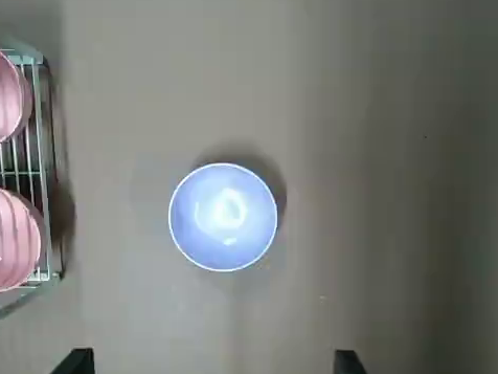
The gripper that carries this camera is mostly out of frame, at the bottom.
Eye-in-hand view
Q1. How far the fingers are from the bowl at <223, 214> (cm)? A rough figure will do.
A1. That's about 40 centimetres.

